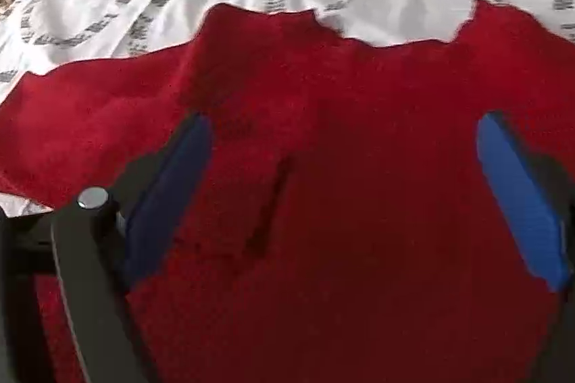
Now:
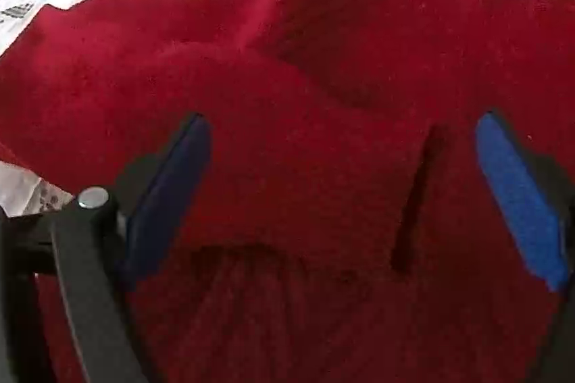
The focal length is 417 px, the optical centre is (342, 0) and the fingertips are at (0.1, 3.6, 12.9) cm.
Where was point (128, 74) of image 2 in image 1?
[88, 122]
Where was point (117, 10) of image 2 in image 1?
[83, 75]
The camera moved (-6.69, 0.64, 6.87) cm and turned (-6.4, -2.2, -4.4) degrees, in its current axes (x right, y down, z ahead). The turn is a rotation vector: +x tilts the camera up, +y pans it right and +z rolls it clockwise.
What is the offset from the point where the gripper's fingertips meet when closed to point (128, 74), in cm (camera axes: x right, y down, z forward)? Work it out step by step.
Match in image 1: (88, 122)
Lens distortion: too large to triangulate
Depth ≈ 19.6 cm
Right of the camera ≈ -11.3 cm
Down from the camera ≈ 3.9 cm
Offset = (right, down, depth) − fingertips = (-11.3, 3.9, 19.6) − (0.1, 3.6, 12.9) = (-11.4, 0.3, 6.7) cm
Between the fingers? no
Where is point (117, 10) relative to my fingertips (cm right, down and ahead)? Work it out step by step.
Match in image 1: (83, 75)
Lens distortion: too large to triangulate
Depth ≈ 24.8 cm
Right of the camera ≈ -14.9 cm
Down from the camera ≈ 0.7 cm
Offset = (right, down, depth) − fingertips = (-14.9, 0.7, 24.8) − (0.1, 3.6, 12.9) = (-15.0, -2.9, 11.9) cm
Between the fingers? no
